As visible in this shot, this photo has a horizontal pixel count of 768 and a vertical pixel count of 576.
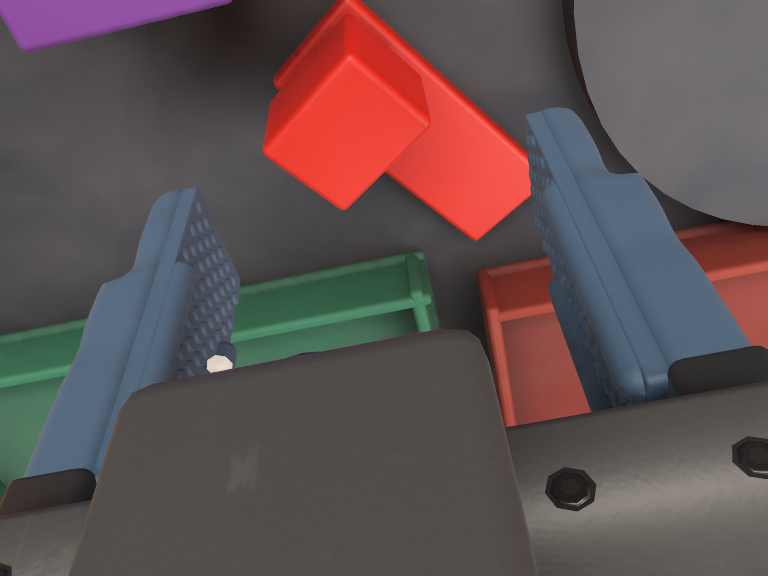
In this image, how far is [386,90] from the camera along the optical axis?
0.166 meters

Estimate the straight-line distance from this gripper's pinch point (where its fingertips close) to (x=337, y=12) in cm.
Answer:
6.9

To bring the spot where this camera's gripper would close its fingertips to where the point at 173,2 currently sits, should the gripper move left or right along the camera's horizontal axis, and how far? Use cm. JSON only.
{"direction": "left", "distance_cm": 4.2}

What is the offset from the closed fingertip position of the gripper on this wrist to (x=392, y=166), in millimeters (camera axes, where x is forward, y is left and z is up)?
(69, -6, 20)

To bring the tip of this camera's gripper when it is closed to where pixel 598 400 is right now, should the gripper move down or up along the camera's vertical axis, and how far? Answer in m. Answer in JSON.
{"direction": "down", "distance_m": 0.038}

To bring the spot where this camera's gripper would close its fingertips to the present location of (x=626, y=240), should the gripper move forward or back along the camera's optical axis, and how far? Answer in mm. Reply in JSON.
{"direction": "back", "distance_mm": 50}

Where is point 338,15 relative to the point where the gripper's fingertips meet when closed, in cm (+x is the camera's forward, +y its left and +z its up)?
(3.7, 1.0, 5.7)

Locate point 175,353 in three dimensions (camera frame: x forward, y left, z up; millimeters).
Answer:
(116, 35, -11)

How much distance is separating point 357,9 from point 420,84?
0.029 m

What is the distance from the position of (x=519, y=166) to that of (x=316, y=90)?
0.087 metres

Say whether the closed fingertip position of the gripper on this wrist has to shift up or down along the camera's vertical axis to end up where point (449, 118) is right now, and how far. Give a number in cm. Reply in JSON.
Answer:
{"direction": "up", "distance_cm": 3.3}

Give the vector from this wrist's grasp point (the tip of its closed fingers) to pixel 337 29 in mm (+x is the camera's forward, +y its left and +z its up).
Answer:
(21, 9, 47)

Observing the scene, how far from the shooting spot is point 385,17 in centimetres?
20.3

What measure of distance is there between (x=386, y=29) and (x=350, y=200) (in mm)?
53

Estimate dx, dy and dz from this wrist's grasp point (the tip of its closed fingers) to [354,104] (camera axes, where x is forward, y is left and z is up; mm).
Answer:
(10, 4, 25)

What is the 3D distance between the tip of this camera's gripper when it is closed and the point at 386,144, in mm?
25

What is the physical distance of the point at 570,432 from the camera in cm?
7.2

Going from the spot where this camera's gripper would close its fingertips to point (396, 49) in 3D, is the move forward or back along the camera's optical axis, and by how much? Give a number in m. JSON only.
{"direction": "forward", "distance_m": 0.044}

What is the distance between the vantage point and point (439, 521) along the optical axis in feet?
0.143

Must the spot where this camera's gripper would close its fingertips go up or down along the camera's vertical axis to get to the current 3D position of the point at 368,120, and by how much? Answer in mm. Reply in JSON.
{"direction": "up", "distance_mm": 22}
